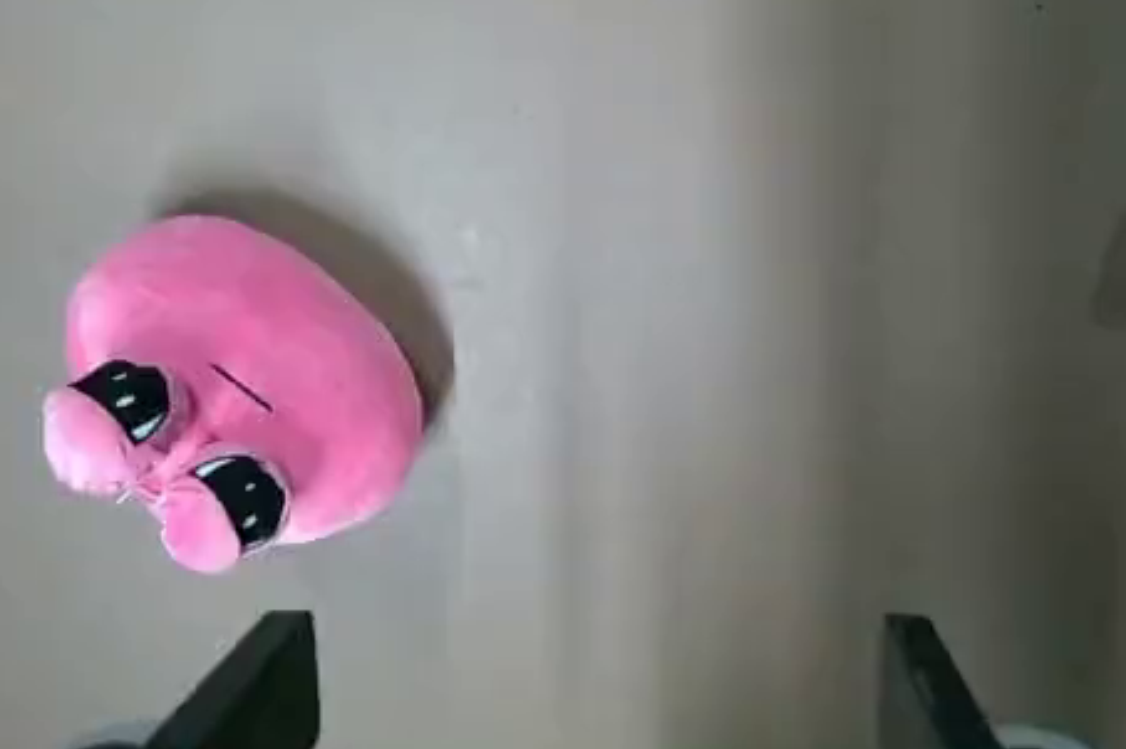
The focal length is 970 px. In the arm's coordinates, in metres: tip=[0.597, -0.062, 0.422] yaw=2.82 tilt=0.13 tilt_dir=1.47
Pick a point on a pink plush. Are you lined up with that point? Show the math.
Pink plush: at (241, 400)
Spot straight below the gripper: (632, 218)
Error right in the picture ~ -0.184 m
Error up in the picture ~ -0.062 m
Picture right, in the arm's axes = (cos(yaw), sin(yaw)) = (cos(2.82), sin(2.82)) = (-0.949, 0.316)
Picture up, in the arm's axes = (-sin(yaw), cos(yaw)) = (-0.316, -0.949)
Move = error right * picture right + error up * picture up = -0.184 * (-0.949, 0.316) + (-0.062) * (-0.316, -0.949) = (0.194, 0.001) m
Goal = tip + move = (0.597, -0.062) + (0.194, 0.001) = (0.791, -0.061) m
Length of the move = sqrt(0.194**2 + 0.001**2) = 0.194 m
Lined up (within 0.02 m)? 0.194 >= 0.02, so no
